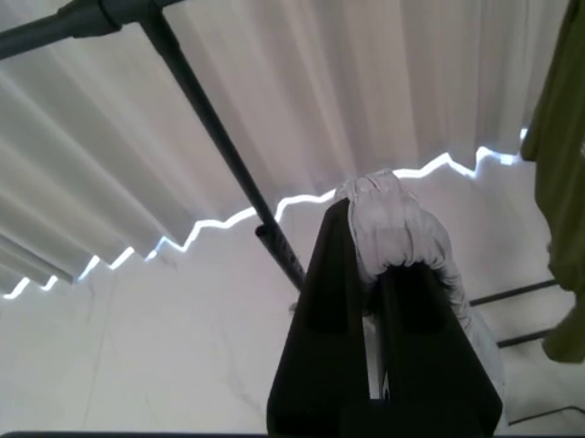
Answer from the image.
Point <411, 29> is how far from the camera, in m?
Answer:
approximately 1.111 metres
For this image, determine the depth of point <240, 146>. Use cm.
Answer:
approximately 139.9 centimetres
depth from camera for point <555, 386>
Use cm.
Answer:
approximately 101.7 centimetres
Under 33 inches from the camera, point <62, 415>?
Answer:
no
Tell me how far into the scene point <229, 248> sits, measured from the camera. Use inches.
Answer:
approximately 65.1 inches
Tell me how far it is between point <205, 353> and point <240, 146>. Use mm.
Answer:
approximately 735 millimetres
